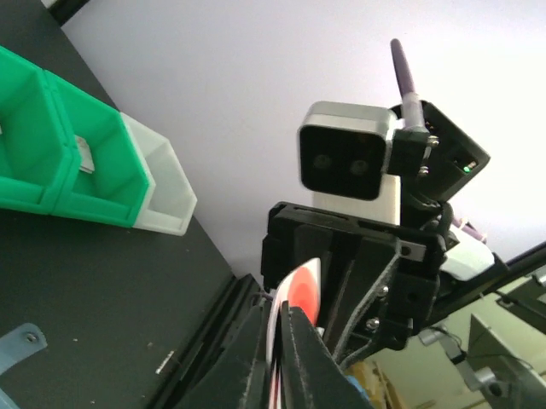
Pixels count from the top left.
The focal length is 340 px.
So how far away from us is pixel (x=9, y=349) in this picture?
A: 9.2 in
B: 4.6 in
A
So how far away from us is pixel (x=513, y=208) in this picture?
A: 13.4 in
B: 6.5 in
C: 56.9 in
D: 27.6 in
D
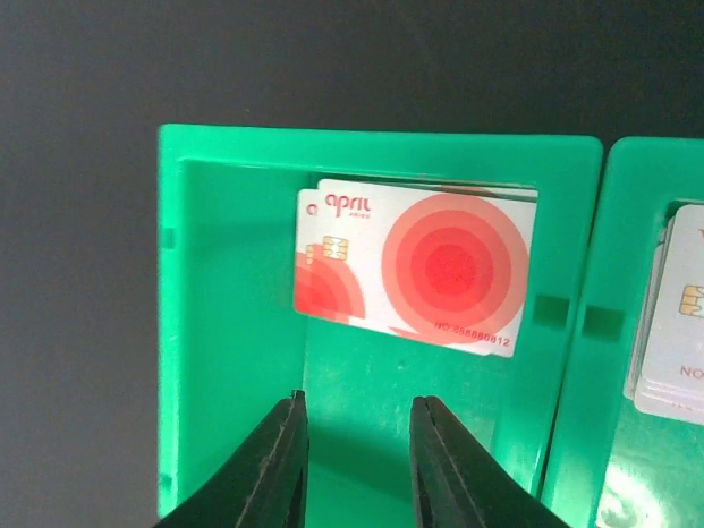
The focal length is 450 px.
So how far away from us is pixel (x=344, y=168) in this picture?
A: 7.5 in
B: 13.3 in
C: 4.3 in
C
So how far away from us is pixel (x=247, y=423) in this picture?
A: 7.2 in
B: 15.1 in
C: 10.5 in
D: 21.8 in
A
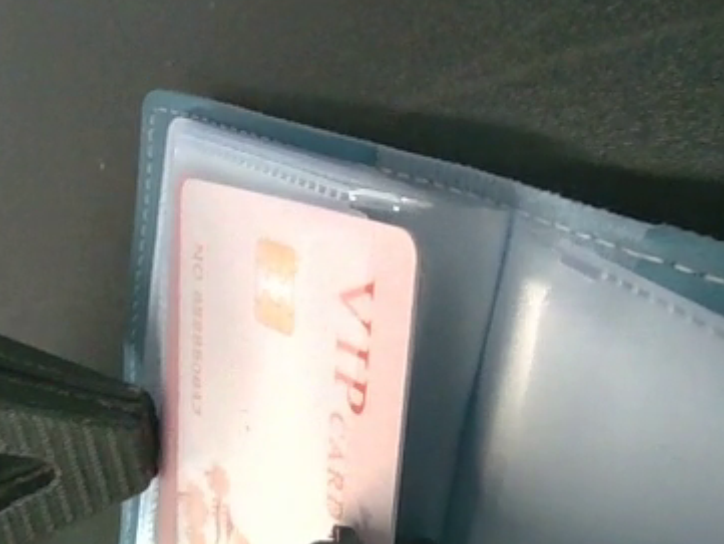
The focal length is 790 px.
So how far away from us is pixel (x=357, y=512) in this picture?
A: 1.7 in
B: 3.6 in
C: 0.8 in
B
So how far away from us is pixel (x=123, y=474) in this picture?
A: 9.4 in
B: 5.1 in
B
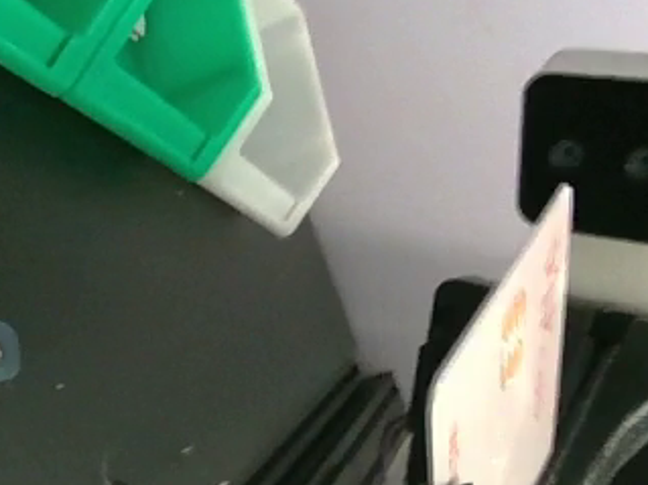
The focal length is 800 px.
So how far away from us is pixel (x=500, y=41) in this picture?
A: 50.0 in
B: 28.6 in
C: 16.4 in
B
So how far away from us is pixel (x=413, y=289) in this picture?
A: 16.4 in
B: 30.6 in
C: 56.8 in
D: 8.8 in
B
